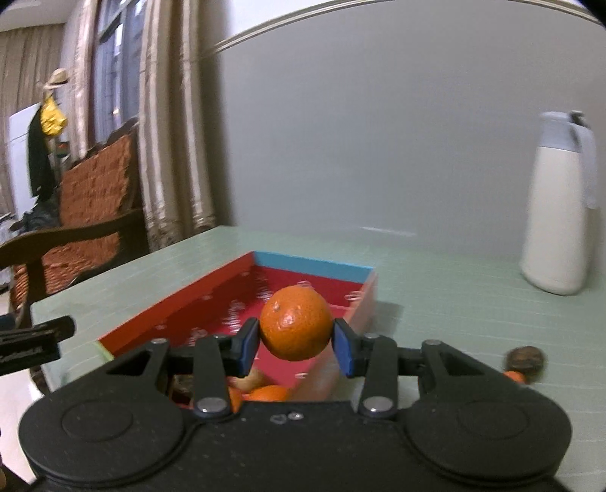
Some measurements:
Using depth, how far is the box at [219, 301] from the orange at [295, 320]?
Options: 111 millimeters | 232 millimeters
232 millimeters
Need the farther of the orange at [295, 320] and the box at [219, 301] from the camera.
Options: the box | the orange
the box
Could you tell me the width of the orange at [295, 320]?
32 millimeters
